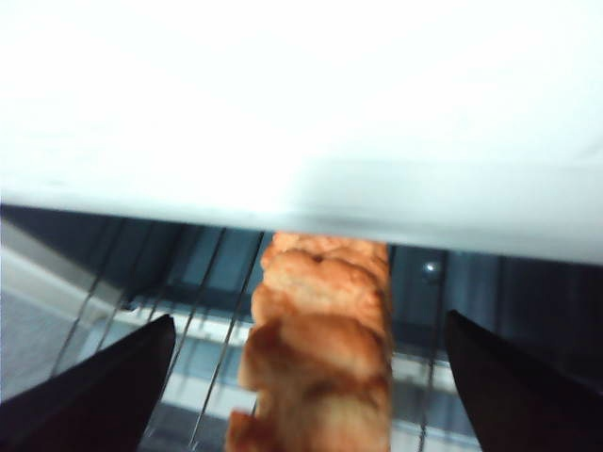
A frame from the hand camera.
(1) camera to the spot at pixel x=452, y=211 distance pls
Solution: 6.7 centimetres
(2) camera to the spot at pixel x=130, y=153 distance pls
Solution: 7.7 centimetres
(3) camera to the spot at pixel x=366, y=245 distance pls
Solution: 15.4 centimetres
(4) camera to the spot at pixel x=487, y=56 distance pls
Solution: 4.9 centimetres
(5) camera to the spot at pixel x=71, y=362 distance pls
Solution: 30.7 centimetres
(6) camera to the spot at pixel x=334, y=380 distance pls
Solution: 13.1 centimetres
